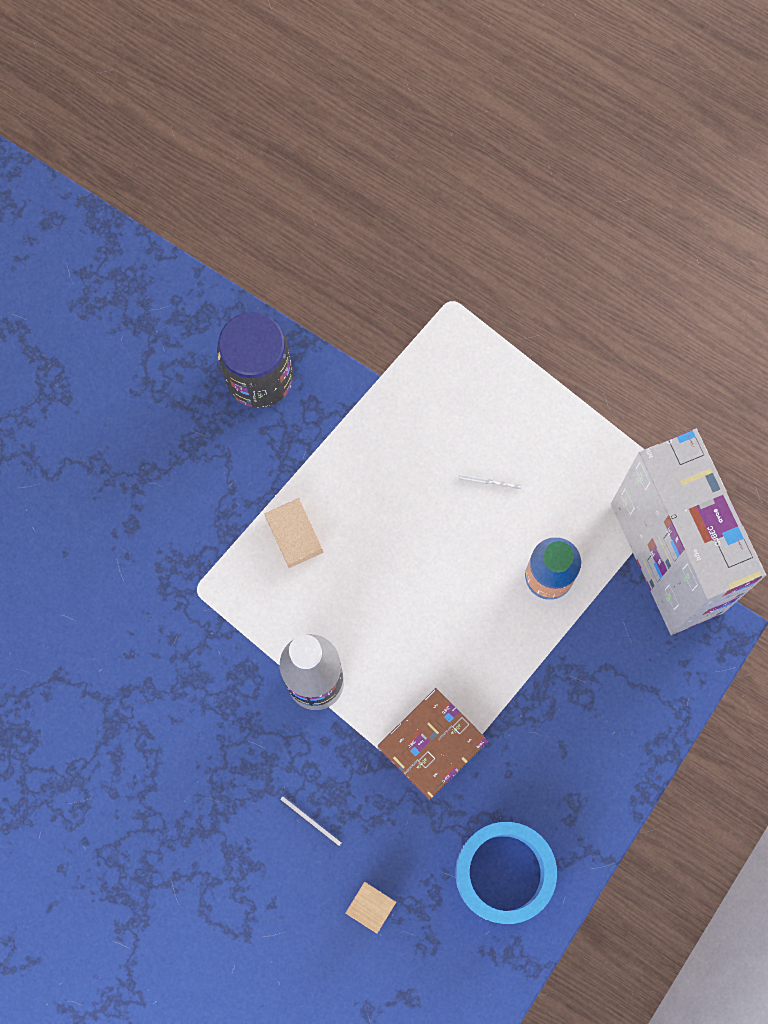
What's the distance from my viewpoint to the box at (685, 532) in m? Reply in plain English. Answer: 1.62m.
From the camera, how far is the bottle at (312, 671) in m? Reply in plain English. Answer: About 1.62m.
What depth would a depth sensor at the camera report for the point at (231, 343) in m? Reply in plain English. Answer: 1.77m or so.
